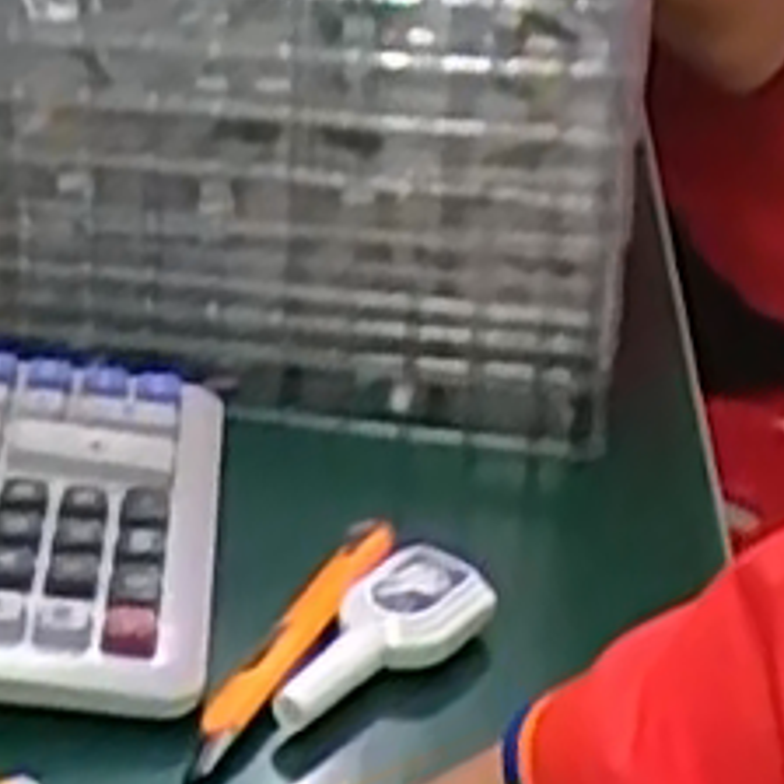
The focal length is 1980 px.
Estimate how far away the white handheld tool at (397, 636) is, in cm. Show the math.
Edge pixels: (280, 739), (483, 573)
Real size across the view: about 8.4 cm
Size in the image = sqrt((483 - 280)^2 + (739 - 573)^2) = 262 px
Distance = focal length * real size / size in the image = 1980 * 8.4 / 262 = 63.5 cm
